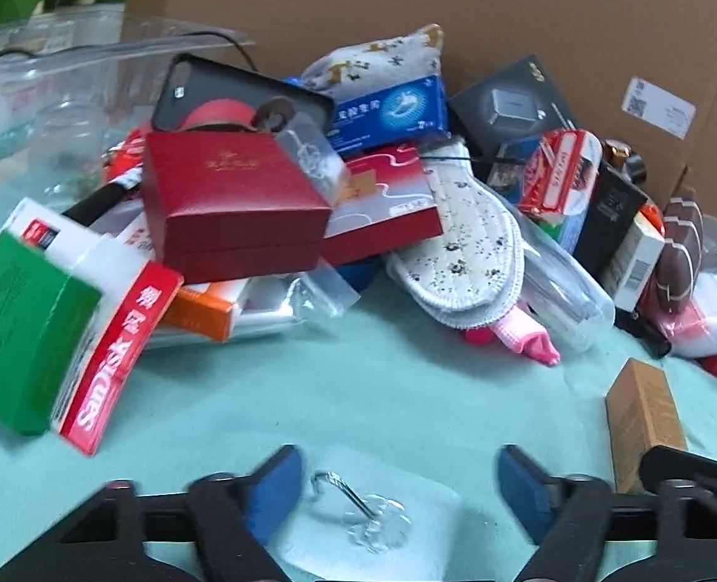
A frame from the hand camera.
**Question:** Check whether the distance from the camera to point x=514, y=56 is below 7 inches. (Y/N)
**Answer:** N.

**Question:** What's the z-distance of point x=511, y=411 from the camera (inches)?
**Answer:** Approximately 8.8 inches.

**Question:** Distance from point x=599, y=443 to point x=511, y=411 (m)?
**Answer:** Roughly 0.054 meters in a straight line.

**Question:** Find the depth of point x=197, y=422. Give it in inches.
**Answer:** The camera is 6.9 inches from point x=197, y=422.

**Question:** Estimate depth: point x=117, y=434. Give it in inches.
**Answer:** Roughly 6.2 inches from the viewpoint.

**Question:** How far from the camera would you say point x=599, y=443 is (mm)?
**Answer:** 213 millimeters or so.

